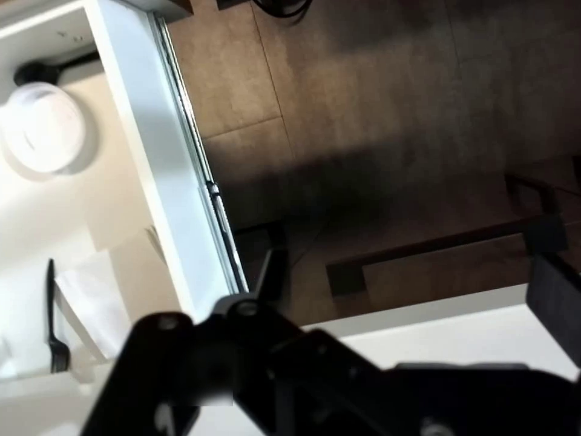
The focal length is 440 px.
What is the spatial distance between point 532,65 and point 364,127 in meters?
0.422

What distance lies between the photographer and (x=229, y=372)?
0.382 feet

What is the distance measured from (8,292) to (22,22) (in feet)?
1.038

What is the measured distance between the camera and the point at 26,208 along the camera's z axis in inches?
20.98

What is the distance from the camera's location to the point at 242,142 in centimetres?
121.1

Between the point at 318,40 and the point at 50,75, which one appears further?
the point at 318,40

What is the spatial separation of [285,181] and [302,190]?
0.050m

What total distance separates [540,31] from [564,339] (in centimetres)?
111.0

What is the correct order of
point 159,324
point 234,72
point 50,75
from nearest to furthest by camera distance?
point 159,324
point 50,75
point 234,72

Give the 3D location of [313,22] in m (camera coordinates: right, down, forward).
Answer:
(0.058, -0.493, 1.118)

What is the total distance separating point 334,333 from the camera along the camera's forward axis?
324 mm

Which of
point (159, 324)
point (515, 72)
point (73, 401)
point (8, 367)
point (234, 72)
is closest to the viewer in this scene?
point (159, 324)

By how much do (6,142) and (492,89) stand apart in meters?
0.985

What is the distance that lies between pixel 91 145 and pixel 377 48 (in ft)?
2.648

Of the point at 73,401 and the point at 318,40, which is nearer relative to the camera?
the point at 73,401

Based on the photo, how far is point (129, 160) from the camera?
49.4 centimetres

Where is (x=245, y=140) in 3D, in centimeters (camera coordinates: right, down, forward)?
(-12.0, -20.8, 120.9)

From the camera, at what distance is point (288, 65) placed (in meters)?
1.149

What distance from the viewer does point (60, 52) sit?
0.474 meters

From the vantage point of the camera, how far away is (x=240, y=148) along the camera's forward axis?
1.215m

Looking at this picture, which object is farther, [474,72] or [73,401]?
[474,72]

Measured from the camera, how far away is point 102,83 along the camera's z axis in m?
0.486

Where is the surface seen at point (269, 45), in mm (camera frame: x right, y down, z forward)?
(-54, -445, 1153)
